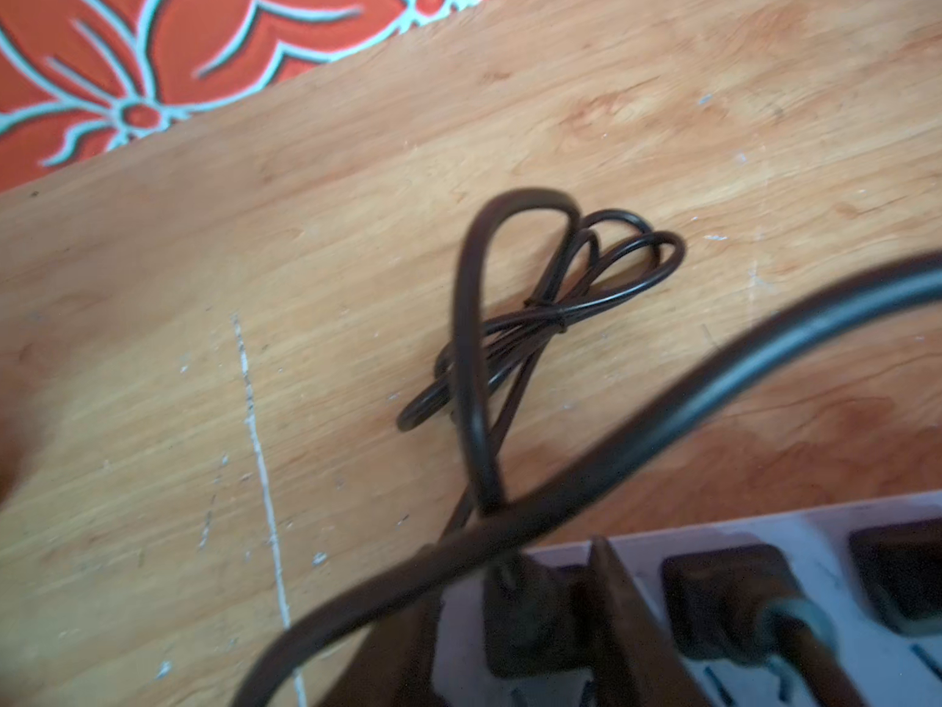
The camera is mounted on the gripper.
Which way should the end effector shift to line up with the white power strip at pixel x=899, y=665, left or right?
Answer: Right.
